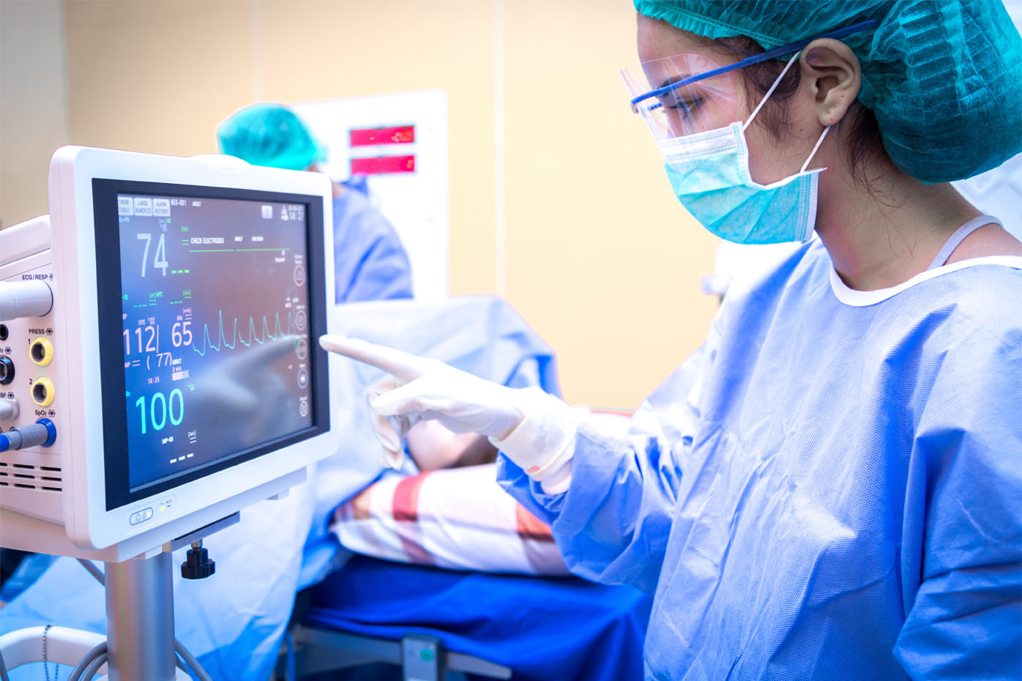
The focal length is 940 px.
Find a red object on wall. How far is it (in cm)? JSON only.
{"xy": [383, 165], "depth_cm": 198.4}
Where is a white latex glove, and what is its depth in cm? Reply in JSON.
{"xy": [463, 407], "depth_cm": 68.3}
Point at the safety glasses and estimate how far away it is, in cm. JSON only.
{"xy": [699, 87], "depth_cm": 61.7}
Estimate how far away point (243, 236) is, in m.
0.617
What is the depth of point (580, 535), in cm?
73.6
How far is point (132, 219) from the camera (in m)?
0.535
